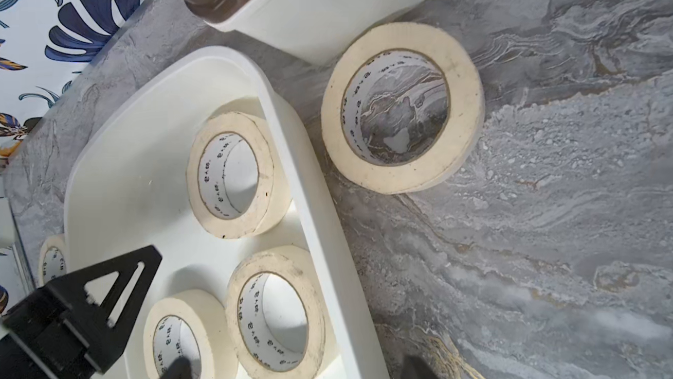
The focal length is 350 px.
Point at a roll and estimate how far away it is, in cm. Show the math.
Location: (396, 45)
Endpoints: (329, 82), (476, 135)
Apparent size = √((476 - 329)² + (135 - 82)²) = 156 px
Actual size ≈ 11.6 cm
Distance = focal length · actual size / apparent size = 350 · 11.6 / 156 = 26.0 cm
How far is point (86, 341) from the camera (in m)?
0.252
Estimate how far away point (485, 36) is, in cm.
25.2
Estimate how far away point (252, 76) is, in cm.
25.6
